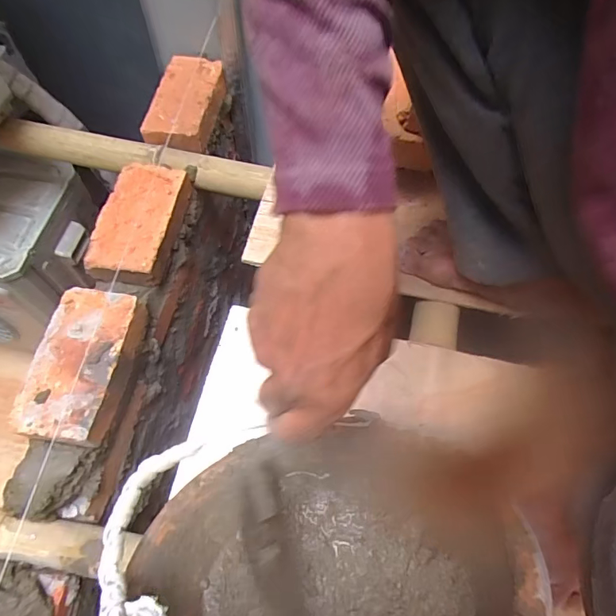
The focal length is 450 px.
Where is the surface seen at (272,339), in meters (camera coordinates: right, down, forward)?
(-0.018, 0.016, 0.235)

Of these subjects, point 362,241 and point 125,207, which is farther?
point 125,207

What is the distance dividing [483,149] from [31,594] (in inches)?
24.74

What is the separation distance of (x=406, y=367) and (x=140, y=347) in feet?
1.150

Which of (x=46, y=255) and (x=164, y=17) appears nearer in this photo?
(x=164, y=17)

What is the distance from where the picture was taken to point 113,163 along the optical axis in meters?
0.720

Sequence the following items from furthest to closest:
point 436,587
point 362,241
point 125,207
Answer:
point 125,207
point 436,587
point 362,241

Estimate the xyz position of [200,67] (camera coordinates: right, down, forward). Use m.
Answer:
(-0.182, -0.405, 0.765)

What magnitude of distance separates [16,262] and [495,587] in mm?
861

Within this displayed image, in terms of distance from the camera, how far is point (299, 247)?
21.9 centimetres

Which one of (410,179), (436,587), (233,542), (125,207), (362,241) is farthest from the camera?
(125,207)

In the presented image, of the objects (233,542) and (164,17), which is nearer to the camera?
(233,542)

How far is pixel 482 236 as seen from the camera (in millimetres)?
438

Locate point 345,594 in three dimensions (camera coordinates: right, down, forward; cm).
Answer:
(3.0, 23.0, 36.4)

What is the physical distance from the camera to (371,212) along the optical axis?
0.686ft

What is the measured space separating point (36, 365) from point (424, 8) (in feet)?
1.777

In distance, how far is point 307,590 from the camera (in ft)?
1.189

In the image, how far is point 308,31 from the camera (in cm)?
20.3

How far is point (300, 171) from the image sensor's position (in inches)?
8.32

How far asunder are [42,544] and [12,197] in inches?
24.84

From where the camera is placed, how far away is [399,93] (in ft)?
1.658

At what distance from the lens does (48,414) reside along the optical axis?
1.698ft

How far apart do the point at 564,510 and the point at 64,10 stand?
3.198ft
